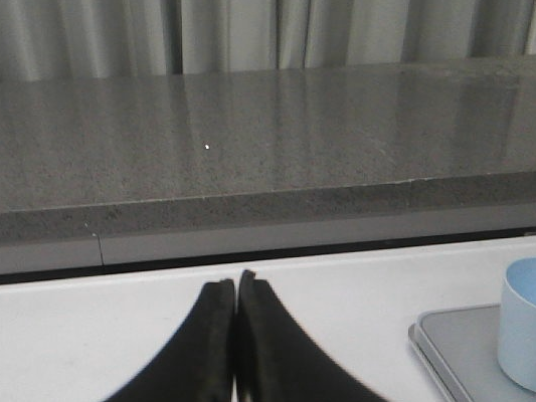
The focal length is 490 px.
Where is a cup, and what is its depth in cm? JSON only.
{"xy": [532, 326], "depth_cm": 34.6}
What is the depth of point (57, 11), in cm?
107.2
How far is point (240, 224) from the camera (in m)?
0.59
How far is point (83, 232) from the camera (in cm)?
56.9
